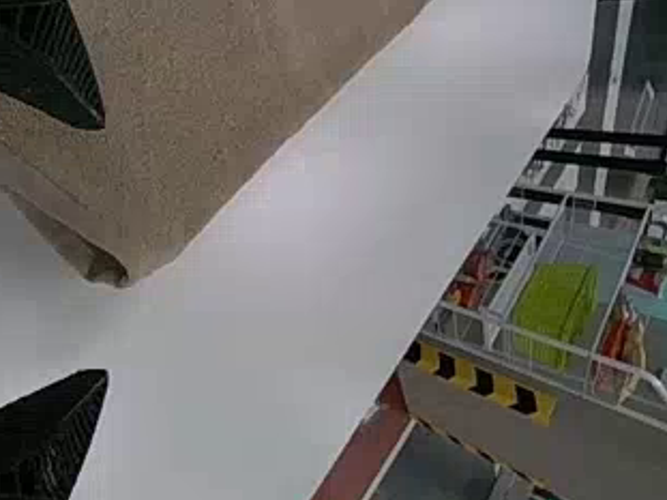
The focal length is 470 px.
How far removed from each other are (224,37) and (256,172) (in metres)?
0.098

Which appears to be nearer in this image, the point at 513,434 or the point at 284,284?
the point at 284,284

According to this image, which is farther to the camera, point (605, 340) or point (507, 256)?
point (507, 256)

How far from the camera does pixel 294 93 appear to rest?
347 mm

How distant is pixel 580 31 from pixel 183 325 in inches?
37.80

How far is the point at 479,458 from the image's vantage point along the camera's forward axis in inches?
194.82

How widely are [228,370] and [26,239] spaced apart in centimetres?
19.8

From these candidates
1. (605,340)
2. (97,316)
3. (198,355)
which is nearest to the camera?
(97,316)

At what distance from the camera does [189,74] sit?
27.2 cm

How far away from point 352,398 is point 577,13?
810 mm

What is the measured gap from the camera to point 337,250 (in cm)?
46.5

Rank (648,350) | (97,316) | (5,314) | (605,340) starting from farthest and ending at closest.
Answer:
(648,350), (605,340), (97,316), (5,314)

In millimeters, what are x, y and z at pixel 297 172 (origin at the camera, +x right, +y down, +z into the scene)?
(-31, -64, 386)

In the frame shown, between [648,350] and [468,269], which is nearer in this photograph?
[468,269]

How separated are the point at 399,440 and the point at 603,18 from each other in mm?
4136

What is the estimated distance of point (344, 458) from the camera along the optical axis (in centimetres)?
244.2

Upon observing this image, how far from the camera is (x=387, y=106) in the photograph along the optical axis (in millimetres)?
473

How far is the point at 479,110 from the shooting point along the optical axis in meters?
0.657

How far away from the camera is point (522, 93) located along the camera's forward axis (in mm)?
769

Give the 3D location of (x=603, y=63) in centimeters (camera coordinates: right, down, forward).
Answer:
(266.9, -185.8, 483.6)

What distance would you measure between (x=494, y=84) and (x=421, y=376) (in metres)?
2.065

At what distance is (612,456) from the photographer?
201.0 cm

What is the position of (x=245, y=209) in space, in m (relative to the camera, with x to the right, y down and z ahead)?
(-0.067, -0.031, 0.349)
